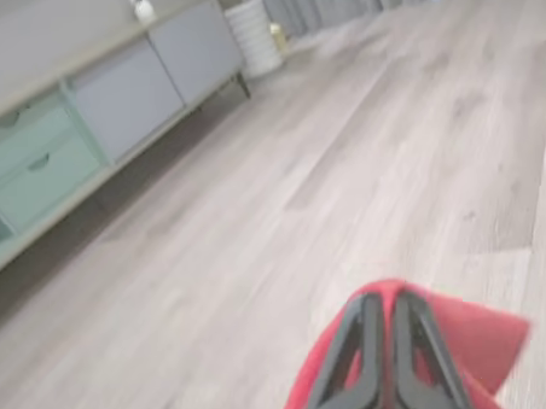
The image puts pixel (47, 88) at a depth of 2.05 meters.
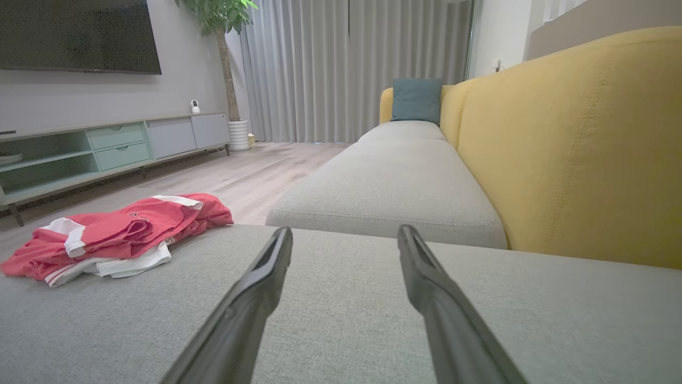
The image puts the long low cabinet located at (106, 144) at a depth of 1.83 meters.
